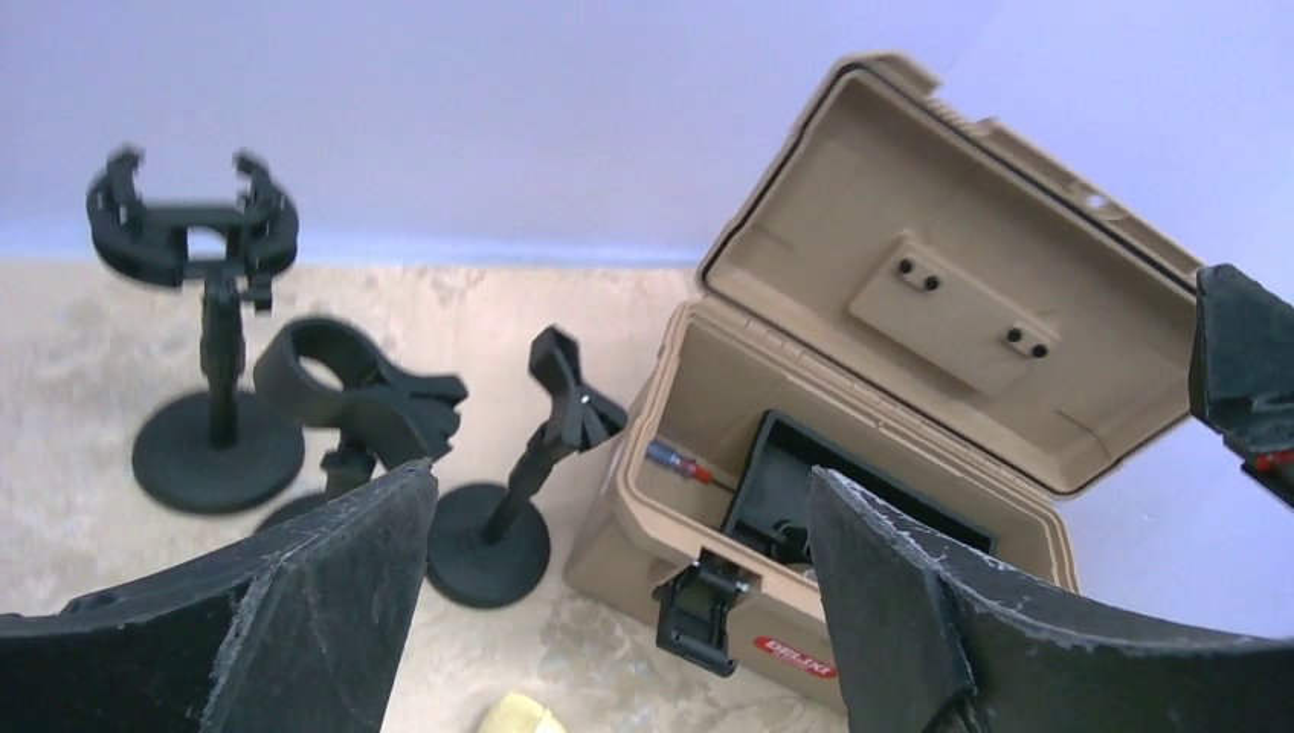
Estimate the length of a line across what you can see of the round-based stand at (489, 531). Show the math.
Actual size ≈ 10.5 cm
Opposite edges: (489, 483), (489, 608)
Size in pixels = 608 - 483 = 125 px
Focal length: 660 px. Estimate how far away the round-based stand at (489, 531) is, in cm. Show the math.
Depth = focal length × actual size / size in pixels = 660 × 10.5 / 125 = 55.4 cm
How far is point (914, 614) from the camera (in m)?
0.088
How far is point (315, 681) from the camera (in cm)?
9.4
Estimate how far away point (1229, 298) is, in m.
0.315
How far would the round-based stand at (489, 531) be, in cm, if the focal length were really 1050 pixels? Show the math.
Depth = focal length × actual size / size in pixels = 1050 × 10.5 / 125 = 88.2 cm
